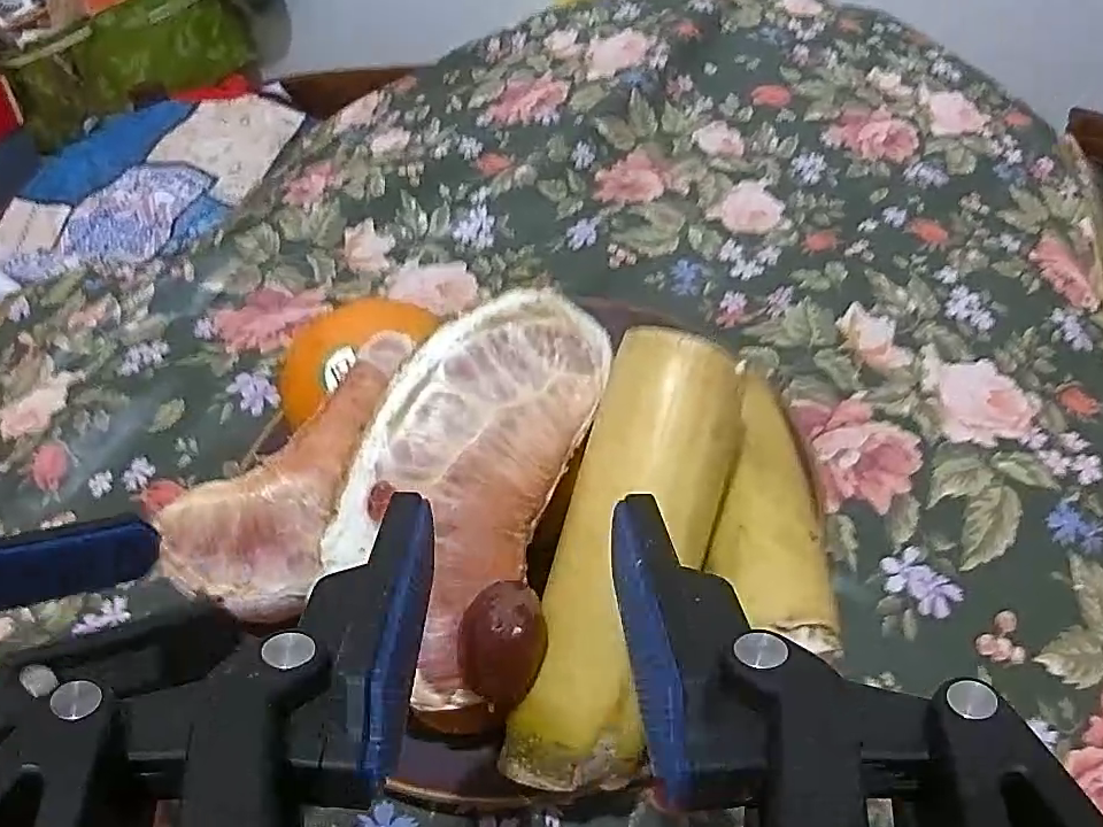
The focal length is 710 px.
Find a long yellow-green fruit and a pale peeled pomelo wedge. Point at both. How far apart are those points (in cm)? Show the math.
Long yellow-green fruit: at (769, 530), depth ≈ 15.8 cm
Pale peeled pomelo wedge: at (481, 420), depth ≈ 17.5 cm
Gap in the image plane ≈ 7.3 cm
Depth gap = 17.5 − 15.8 = 1.7 cm
Distance = √(gap in the image plane² + depth gap²) = √(7.3² + 1.7²) = 7.5 cm
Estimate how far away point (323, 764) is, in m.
0.064
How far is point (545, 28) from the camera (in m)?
0.553
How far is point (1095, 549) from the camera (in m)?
0.180
